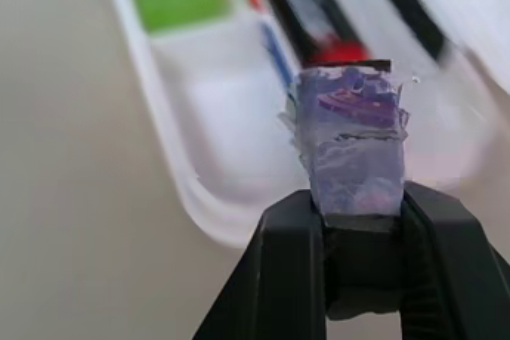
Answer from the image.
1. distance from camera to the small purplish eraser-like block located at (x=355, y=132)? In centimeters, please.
9.4 cm
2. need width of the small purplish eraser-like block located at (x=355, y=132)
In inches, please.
0.7 in
